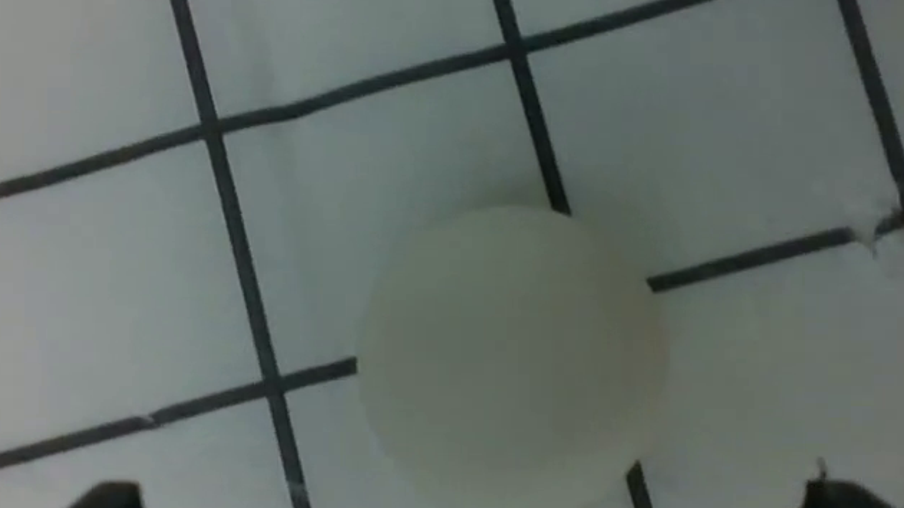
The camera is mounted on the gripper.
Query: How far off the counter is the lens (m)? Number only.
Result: 0.187
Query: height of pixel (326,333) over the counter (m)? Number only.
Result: 0.000
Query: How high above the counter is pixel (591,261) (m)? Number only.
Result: 0.016
